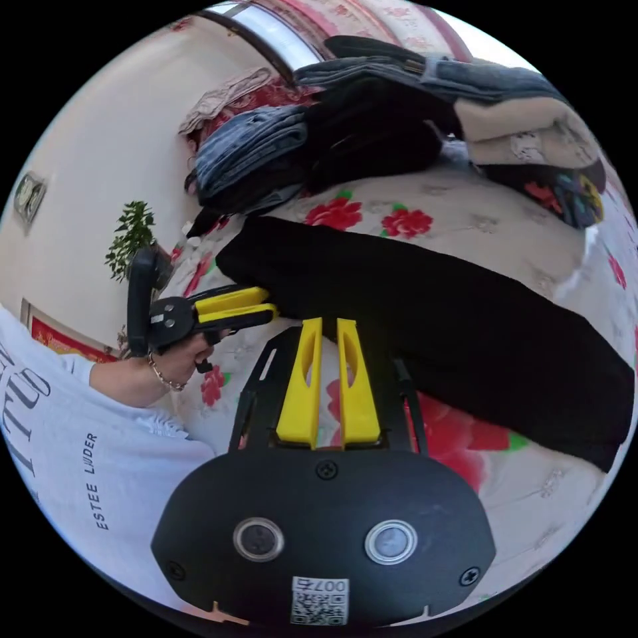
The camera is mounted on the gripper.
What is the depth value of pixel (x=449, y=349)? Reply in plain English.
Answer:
Roughly 17.5 centimeters from the viewpoint.
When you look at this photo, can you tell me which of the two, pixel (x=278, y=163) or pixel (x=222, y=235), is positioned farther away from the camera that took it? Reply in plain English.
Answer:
It would be pixel (x=222, y=235).
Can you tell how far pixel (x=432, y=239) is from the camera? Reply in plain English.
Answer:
Roughly 24.4 centimeters from the viewpoint.
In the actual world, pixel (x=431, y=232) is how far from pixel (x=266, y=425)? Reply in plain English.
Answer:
approx 33.3 centimeters
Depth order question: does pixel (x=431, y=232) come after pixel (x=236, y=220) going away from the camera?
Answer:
nope
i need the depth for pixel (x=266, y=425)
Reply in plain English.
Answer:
6.2 centimeters.
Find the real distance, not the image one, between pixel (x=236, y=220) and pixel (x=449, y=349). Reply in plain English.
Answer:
The distance is about 85.1 centimeters.
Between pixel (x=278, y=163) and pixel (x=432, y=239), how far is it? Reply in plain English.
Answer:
Roughly 47.0 centimeters in a straight line.
